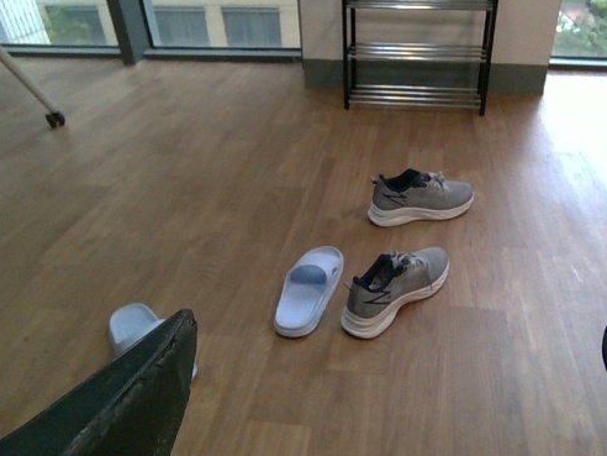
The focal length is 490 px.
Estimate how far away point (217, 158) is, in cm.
136.6
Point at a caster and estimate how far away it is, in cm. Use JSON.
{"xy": [54, 119], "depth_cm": 158.1}
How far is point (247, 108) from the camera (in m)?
1.716
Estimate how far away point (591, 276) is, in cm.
91.7
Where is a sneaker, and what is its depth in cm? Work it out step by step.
Location: (402, 278)
Edge pixels: (375, 263), (404, 303)
Apparent size = sqrt((404 - 375)^2 + (303 - 263)^2) = 49 px
Real size: about 8.2 cm
Distance = focal length * real size / apparent size = 490 * 8.2 / 49 = 82.0 cm
